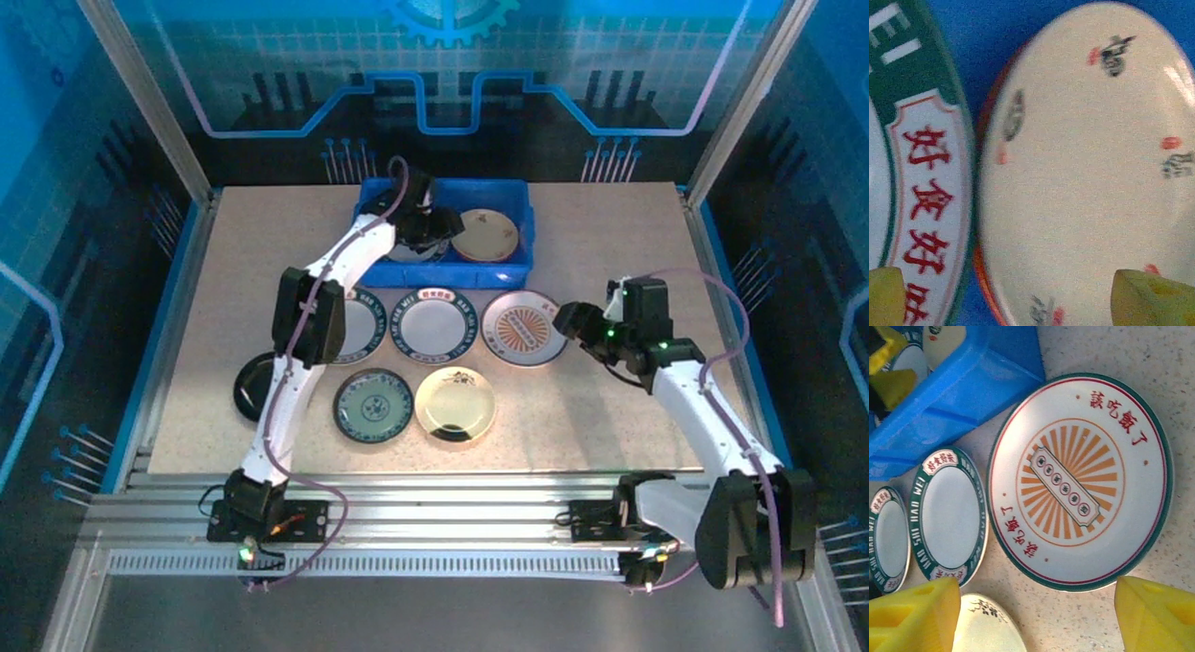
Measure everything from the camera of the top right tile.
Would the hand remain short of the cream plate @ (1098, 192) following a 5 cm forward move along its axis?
yes
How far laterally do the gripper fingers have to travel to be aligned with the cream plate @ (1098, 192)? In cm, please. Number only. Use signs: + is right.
+4.0
